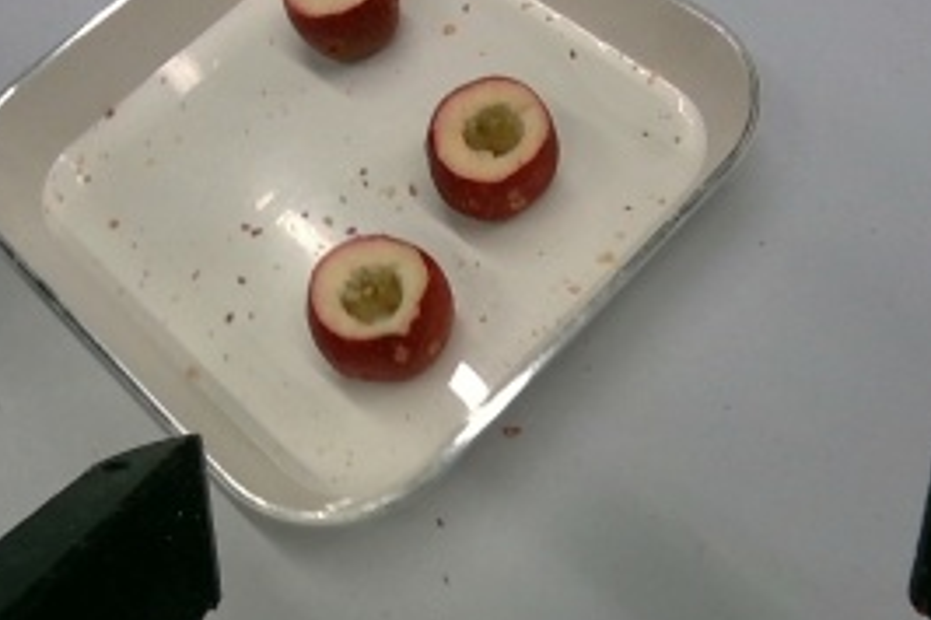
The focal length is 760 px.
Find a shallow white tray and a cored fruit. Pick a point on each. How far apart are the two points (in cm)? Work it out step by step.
Shallow white tray: at (187, 155), depth ≈ 19.7 cm
Cored fruit: at (383, 310), depth ≈ 15.8 cm
Difference across the image ≈ 7.2 cm
Depth difference = 19.7 − 15.8 = 3.9 cm
Straight-line distance = √(difference across the image² + depth difference²) = √(7.2² + 3.9²) = 8.2 cm
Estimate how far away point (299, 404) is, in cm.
17.1
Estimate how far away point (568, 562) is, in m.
0.16
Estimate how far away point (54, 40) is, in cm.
21.9
